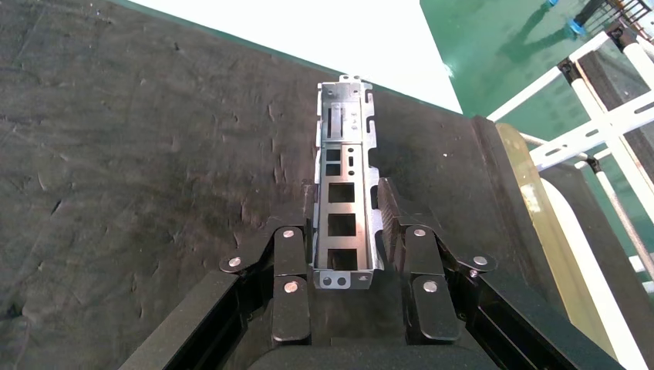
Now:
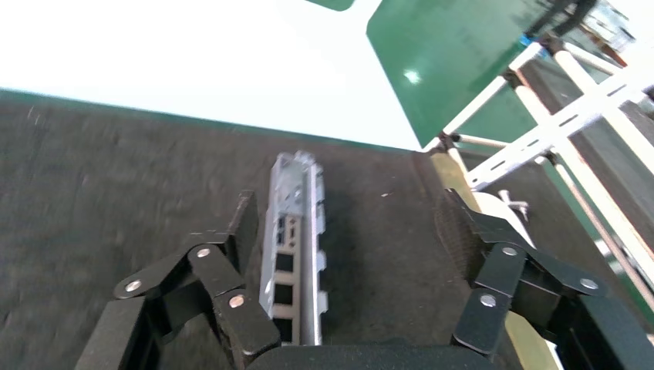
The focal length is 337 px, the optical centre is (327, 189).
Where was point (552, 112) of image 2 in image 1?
[608, 109]
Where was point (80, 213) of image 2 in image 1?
[136, 114]
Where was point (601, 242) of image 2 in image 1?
[635, 257]
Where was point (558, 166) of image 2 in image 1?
[600, 174]
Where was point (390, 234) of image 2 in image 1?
[449, 196]
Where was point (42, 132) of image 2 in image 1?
[102, 26]
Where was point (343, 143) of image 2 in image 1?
[405, 96]
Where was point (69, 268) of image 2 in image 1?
[122, 167]
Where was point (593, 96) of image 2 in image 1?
out of view
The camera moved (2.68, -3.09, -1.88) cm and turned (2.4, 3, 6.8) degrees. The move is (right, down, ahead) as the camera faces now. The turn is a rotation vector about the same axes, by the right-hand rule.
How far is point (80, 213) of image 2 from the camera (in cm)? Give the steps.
Match in image 1: (136, 114)
Lens distortion: small
Without the rotation = (136, 114) rotated by (-2.4, -3, -6.8) degrees = (106, 151)
Shift in y = 151 - 213 = -62 px
Pixels from centre = 151 - 189 = -38 px
Depth = (focal length × move down - pixels from centre × move ahead) / shift = (337 × (-3.09) - (-38) × (-1.88)) / (-62) = (-1041.33 - 71.44) / (-62) = -1112.77 / (-62) = 17.9 cm
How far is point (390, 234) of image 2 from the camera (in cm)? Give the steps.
Match in image 1: (449, 196)
Lens distortion: small
Without the rotation = (449, 196) rotated by (-2.4, -3, -6.8) degrees = (430, 197)
Shift in x = 430 - 390 = 40 px
Pixels from centre = 430 - 327 = 103 px
Depth = (focal length × move right - pixels from centre × move ahead) / shift = (337 × 2.68 - 103 × (-1.88)) / 40 = (903.16 - (-193.64)) / 40 = 1096.8 / 40 = 27.4 cm
